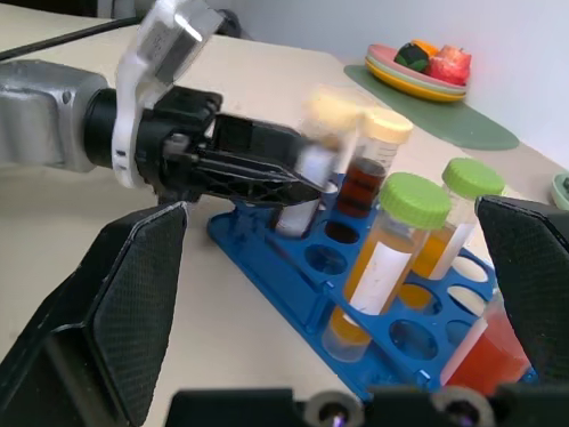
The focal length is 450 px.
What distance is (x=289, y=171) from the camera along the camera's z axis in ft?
0.832

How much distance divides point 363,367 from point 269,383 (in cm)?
5.3

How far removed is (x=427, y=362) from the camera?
0.732 ft

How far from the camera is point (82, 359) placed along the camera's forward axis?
63mm

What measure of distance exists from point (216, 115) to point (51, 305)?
0.232 metres

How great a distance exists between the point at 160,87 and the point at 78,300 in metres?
0.205

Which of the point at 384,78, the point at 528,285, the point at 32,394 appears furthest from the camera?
the point at 384,78

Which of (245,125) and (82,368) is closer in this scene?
(82,368)

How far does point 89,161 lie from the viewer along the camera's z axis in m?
0.278

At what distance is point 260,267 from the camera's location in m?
0.293

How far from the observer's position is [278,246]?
0.899 ft

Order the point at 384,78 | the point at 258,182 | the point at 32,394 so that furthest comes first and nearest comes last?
the point at 384,78 → the point at 258,182 → the point at 32,394

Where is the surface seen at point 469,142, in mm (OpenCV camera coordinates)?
(275, -106, 666)

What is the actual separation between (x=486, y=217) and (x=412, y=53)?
0.757 meters

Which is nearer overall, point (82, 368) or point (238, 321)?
point (82, 368)

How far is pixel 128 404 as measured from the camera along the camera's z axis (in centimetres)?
7.0

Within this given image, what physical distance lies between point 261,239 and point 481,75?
680 mm

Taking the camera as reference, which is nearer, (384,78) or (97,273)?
(97,273)

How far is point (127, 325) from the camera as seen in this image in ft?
0.232

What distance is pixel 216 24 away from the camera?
0.230 metres

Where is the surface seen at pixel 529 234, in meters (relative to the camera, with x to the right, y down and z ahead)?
(0.044, 0.004, 0.081)

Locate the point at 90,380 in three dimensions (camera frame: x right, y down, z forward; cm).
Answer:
(-2.7, 2.4, 6.5)

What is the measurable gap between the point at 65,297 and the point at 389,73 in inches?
30.15
